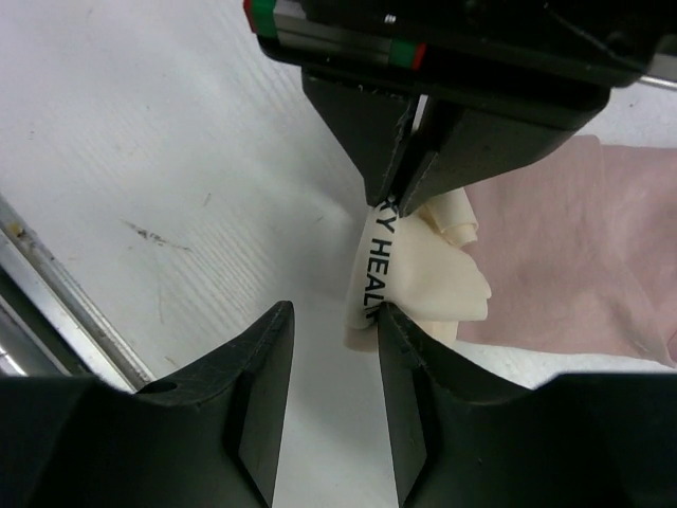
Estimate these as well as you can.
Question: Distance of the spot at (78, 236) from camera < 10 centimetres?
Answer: no

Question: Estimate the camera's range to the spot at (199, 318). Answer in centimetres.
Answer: 18.2 centimetres

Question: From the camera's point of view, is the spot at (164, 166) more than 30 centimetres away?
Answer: no

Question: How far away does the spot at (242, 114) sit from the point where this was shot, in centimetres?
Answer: 17.6 centimetres

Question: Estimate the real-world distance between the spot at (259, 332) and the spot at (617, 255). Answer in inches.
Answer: 6.7 inches

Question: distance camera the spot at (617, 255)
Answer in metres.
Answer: 0.190 metres

